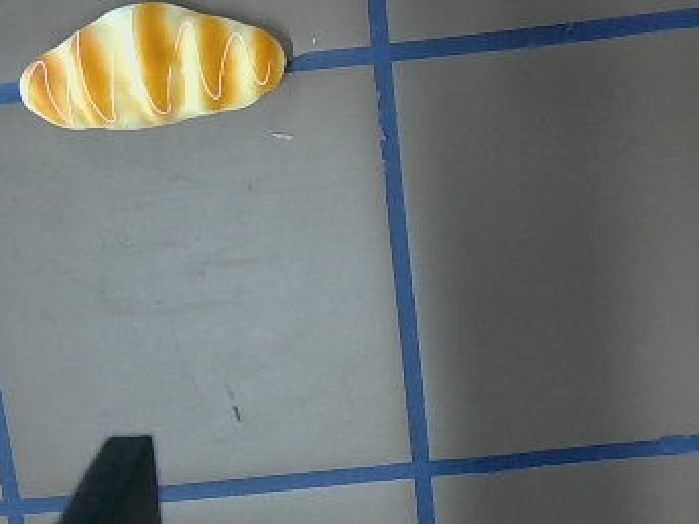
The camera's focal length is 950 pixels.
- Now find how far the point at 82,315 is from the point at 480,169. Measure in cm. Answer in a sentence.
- The straight-line distance between the point at 480,169 and the point at 82,315 is 23.6 cm.
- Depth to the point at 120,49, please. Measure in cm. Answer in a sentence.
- From the lens, the point at 120,49 is about 47.6 cm away.
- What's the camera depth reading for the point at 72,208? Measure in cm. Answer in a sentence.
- The point at 72,208 is at a depth of 52.5 cm.
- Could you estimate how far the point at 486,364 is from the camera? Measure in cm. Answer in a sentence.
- The point at 486,364 is at a depth of 53.6 cm.
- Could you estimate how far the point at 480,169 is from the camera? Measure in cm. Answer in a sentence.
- The distance between the lens and the point at 480,169 is 51.2 cm.
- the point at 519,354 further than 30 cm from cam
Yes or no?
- yes
